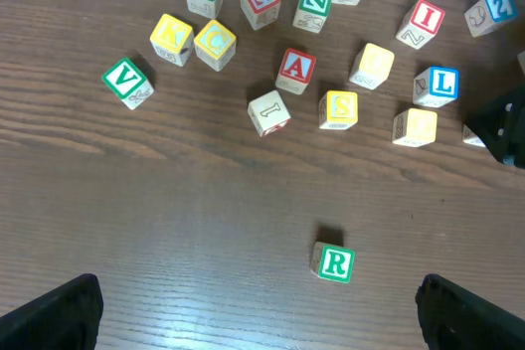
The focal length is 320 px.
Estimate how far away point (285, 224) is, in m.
0.323
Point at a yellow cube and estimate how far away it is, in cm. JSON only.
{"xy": [417, 120], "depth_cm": 31.1}
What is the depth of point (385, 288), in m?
0.326
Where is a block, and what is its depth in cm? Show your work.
Pixel: (171, 36)
Opposite edges: (154, 30), (191, 49)
Size in the image = √((191 − 154)² + (49 − 30)²) = 42 px
True size ≈ 3.7 cm
Distance = focal length × true size ÷ size in the image = 320 × 3.7 ÷ 42 = 28.2 cm
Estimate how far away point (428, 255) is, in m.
0.333
